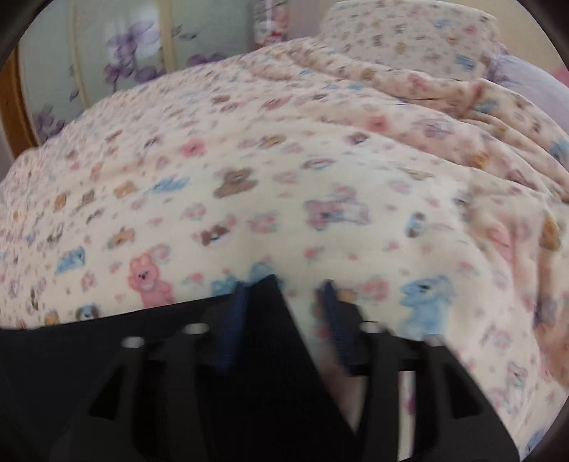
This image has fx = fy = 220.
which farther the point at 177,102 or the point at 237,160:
The point at 177,102
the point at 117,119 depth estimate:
411 millimetres
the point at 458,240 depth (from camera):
120 millimetres
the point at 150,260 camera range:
126 millimetres
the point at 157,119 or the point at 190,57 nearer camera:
The point at 157,119
